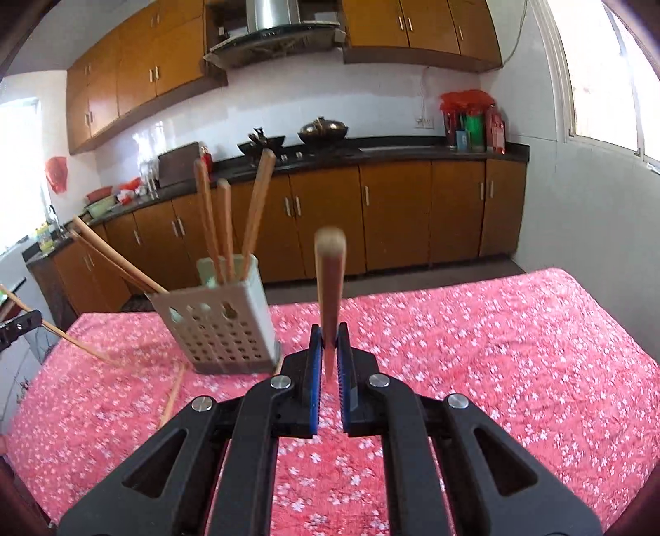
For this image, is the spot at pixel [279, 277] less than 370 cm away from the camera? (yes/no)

Yes

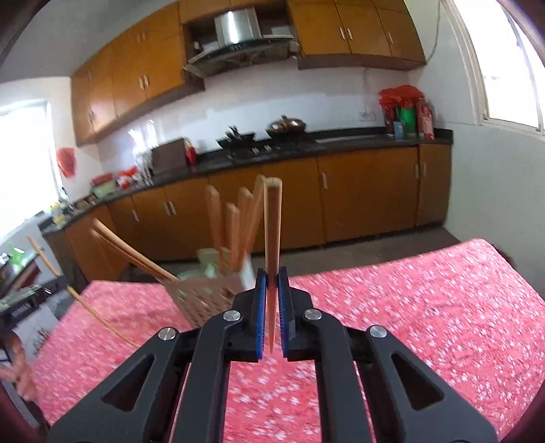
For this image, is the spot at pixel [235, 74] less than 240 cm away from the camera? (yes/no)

Yes

